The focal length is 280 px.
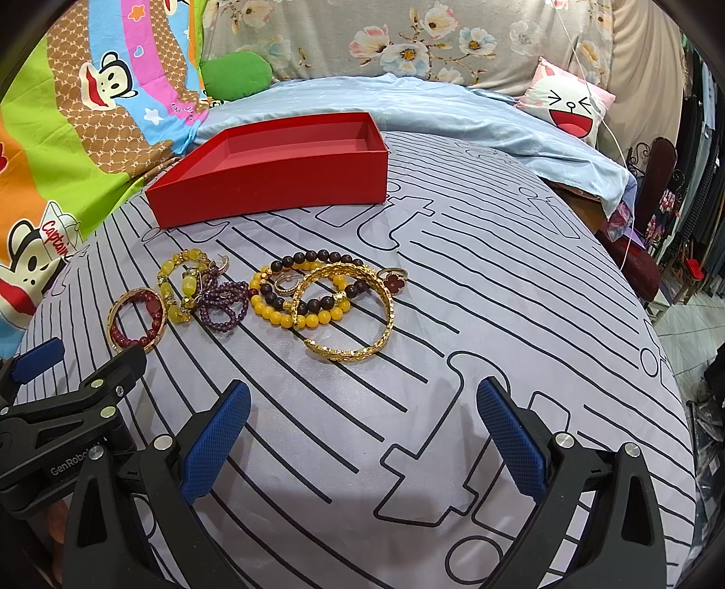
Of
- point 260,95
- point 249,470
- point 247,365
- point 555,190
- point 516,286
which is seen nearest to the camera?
point 249,470

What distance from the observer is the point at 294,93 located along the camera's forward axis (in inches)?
28.41

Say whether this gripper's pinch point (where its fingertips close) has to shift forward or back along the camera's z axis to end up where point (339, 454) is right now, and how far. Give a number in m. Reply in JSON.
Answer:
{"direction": "back", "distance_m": 0.019}

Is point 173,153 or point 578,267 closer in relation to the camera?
point 578,267

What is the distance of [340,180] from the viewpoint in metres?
0.22

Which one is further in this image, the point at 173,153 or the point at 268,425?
the point at 173,153

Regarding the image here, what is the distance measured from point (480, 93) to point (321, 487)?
1417 mm

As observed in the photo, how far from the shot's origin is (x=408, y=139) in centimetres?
40.5

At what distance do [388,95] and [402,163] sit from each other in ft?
1.67

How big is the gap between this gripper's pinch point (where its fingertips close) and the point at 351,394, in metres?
0.01

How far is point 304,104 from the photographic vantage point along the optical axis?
52.5 cm

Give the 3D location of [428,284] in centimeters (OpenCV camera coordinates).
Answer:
(4.2, -1.3, 17.9)

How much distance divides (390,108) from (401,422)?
0.59m

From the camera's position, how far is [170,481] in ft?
0.15

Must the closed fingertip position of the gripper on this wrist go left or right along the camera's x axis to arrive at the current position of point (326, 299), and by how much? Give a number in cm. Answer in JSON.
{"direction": "left", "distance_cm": 2.3}

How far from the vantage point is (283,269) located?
0.19 m

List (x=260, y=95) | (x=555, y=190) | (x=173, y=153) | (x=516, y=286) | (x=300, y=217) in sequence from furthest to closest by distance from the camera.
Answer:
1. (x=260, y=95)
2. (x=555, y=190)
3. (x=173, y=153)
4. (x=300, y=217)
5. (x=516, y=286)

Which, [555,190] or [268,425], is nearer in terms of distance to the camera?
[268,425]

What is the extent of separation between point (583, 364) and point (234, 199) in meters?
0.30

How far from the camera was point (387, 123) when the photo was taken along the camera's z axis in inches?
19.21

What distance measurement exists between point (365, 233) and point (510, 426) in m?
0.17

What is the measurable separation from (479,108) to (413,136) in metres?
0.45

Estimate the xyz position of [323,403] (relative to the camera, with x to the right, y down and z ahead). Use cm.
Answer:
(-1.9, 4.7, 12.8)

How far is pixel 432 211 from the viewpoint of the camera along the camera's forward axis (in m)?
0.24

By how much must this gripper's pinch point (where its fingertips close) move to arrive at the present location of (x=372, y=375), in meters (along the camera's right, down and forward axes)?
(0.003, -0.001, 0.008)

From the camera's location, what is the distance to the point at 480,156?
0.36 m

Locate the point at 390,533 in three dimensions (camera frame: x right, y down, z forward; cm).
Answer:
(1.0, 9.2, 8.5)
